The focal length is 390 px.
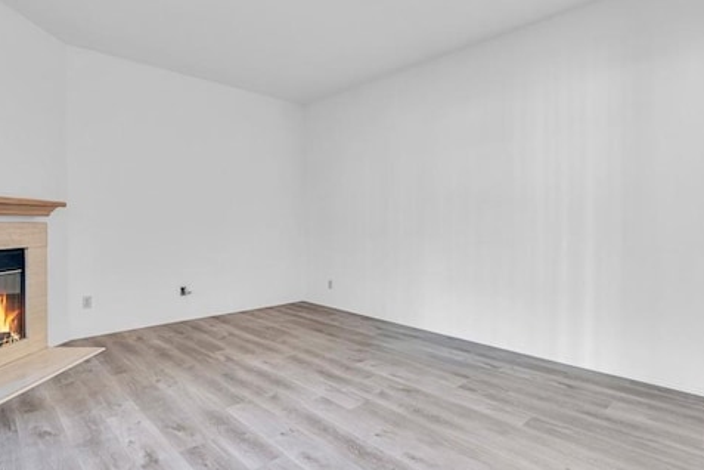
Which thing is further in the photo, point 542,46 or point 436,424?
point 542,46

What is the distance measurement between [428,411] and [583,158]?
213 cm

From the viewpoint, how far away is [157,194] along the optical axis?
393 centimetres

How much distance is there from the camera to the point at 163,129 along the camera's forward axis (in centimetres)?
394

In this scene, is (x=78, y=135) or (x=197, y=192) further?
(x=197, y=192)

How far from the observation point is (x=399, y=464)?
6.04 ft

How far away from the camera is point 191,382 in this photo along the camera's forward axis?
2.64 meters

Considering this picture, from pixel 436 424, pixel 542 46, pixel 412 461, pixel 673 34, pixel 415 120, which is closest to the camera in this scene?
pixel 412 461

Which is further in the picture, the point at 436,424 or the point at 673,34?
the point at 673,34

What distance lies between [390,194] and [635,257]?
2239mm

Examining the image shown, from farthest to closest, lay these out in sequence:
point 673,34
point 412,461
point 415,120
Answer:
point 415,120 → point 673,34 → point 412,461

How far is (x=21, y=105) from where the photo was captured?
2.85 meters

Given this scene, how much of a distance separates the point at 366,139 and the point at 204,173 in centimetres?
191

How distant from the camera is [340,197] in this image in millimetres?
4925

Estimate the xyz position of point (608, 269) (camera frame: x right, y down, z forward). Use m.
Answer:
(1.80, 0.24, 2.94)

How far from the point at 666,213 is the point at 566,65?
1.27 metres

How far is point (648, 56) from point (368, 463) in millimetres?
3059

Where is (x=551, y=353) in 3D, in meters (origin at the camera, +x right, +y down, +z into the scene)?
(1.54, 0.92, 3.23)

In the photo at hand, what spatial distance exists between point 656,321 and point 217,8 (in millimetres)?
3752

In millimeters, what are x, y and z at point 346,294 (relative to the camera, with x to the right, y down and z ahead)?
(-94, 726, 4890)

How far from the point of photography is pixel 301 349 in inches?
133

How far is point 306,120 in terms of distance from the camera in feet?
17.6

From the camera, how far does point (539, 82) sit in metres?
3.21
